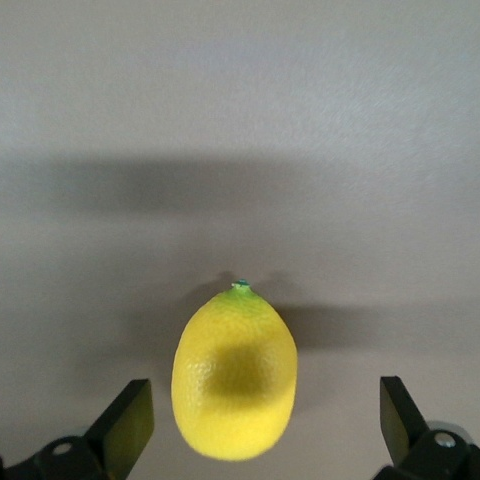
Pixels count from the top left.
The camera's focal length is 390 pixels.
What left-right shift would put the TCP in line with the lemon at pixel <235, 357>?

left by 1.2 centimeters

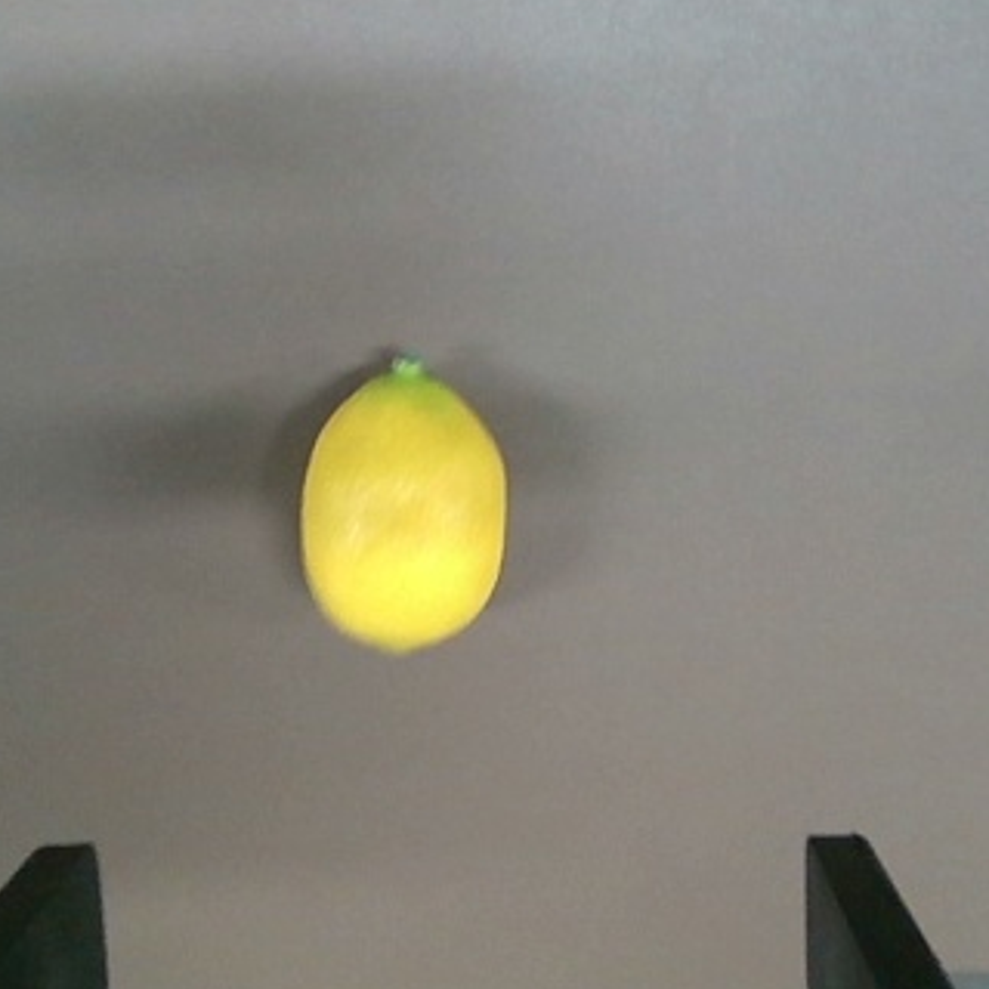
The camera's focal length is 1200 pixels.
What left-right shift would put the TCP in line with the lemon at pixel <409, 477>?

left by 2.3 centimeters

